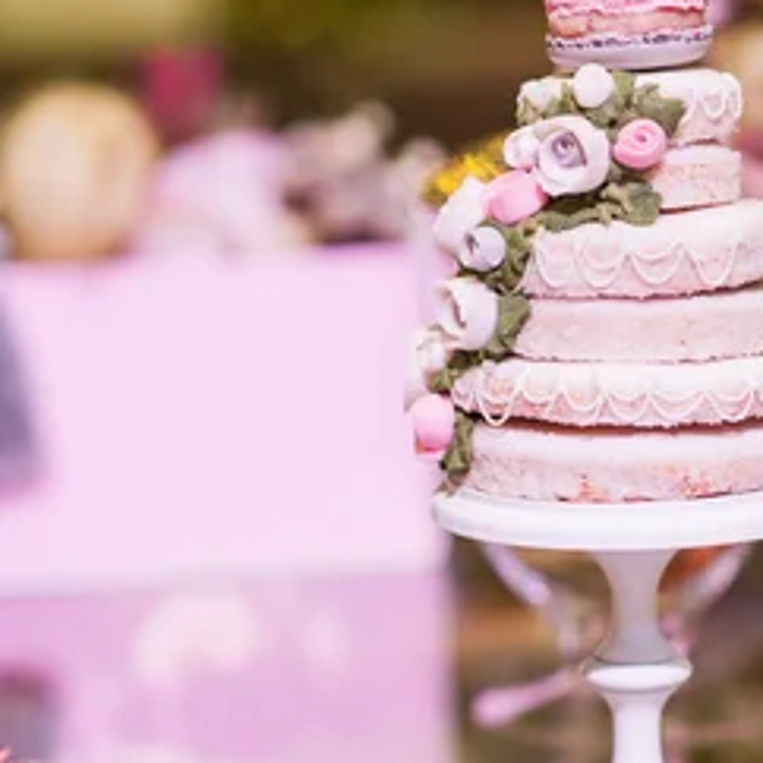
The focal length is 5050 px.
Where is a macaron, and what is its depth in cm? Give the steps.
Location: (629, 20)
Edges: (547, 23), (710, 17)
Apparent span = sqrt((710 - 547)**2 + (23 - 17)**2) = 163 px
Actual span ~ 4.0 cm
Depth = focal length * actual span / apparent span = 5050 * 4.0 / 163 = 123.9 cm
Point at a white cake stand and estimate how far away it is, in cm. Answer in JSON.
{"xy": [638, 692], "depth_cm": 126.4}
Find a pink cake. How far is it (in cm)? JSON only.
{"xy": [616, 275], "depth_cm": 120.8}
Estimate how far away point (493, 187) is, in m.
1.220
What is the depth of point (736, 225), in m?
1.215
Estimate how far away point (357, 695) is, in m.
1.555
